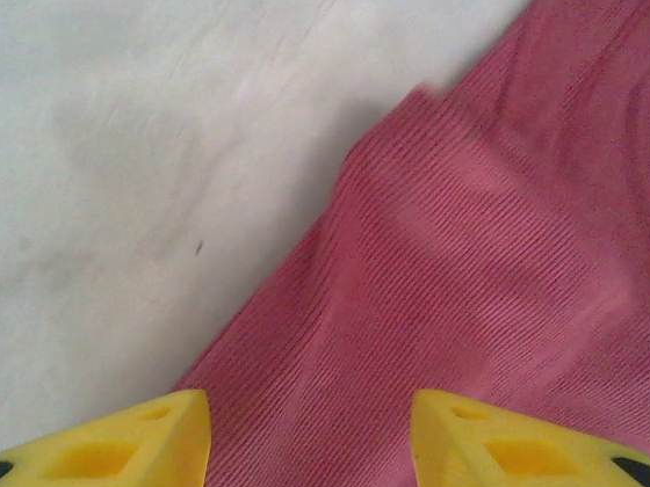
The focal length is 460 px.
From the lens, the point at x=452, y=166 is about 0.13 m away.
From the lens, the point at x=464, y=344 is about 0.15 m away.
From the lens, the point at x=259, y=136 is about 0.12 m away.
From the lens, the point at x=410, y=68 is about 0.13 m away.
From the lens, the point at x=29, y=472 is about 0.06 m away.
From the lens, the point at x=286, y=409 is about 0.13 m away.
